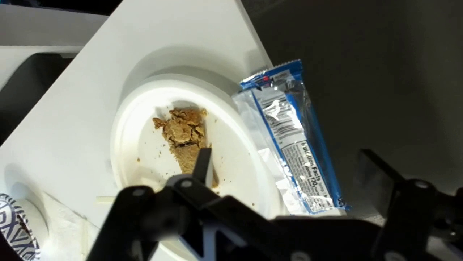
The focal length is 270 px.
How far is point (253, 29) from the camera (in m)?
0.218
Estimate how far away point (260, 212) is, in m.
0.257
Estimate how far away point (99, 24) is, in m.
1.097
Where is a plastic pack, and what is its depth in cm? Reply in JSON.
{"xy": [272, 100], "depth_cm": 17.3}
